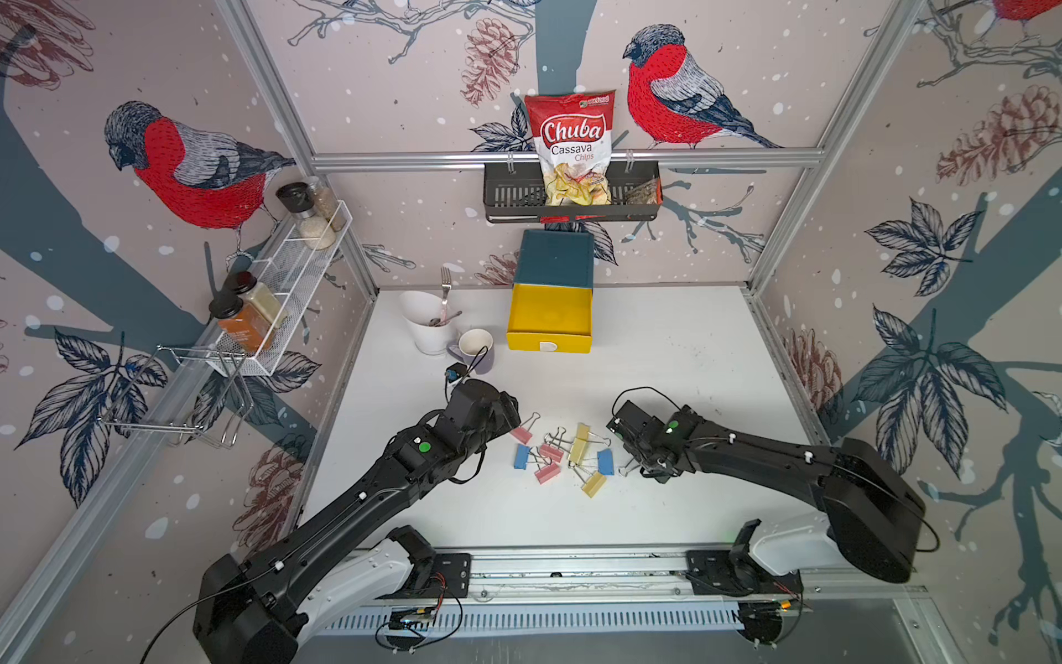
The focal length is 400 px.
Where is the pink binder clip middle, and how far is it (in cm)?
(552, 450), 90.0 cm
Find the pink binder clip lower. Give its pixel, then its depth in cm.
(542, 474), 86.2 cm
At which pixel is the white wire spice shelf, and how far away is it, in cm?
(297, 254), 86.5 cm
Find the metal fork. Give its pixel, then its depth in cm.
(446, 275), 104.0 cm
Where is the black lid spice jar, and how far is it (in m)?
(316, 232), 0.842 m
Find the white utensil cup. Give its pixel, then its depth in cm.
(422, 311), 105.3 cm
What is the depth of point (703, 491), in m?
0.862
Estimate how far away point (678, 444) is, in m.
0.591
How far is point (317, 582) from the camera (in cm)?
43.6
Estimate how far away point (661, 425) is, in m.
0.679
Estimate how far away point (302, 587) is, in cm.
41.8
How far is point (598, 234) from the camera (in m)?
1.167
